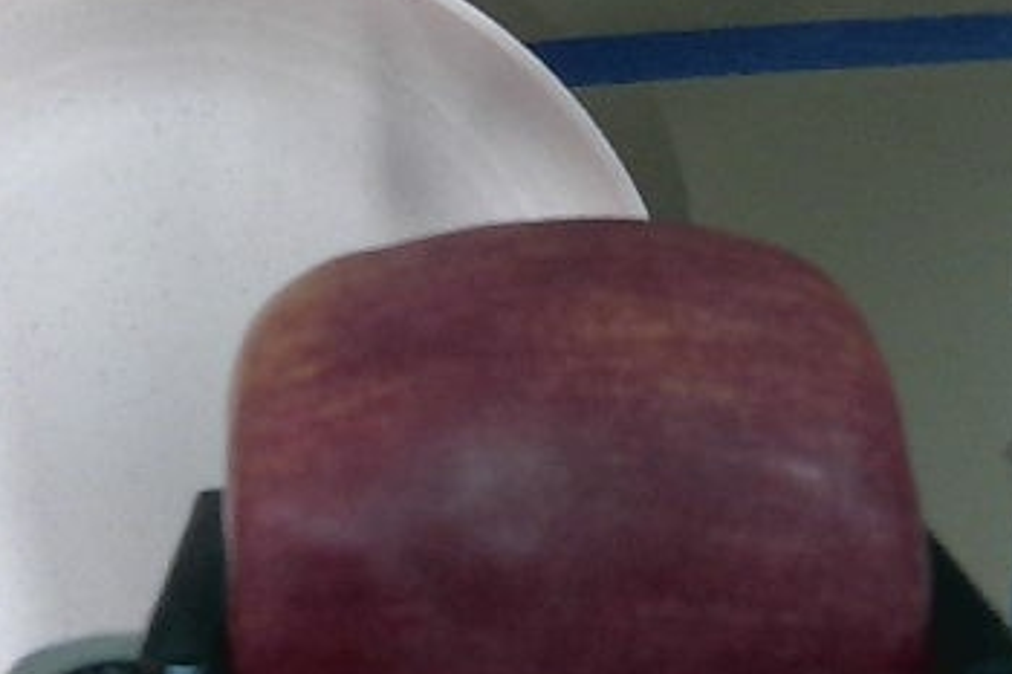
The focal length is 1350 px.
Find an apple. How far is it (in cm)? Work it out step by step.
Pixel: (579, 556)
Edges: (229, 575), (926, 575)
Apparent span = 926 - 229 = 697 px
Actual span ≈ 6.4 cm
Distance from the camera = focal length * actual span / apparent span = 1350 * 6.4 / 697 = 12.4 cm
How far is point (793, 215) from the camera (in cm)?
28.4
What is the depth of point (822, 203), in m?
0.284
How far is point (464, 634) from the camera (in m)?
0.119
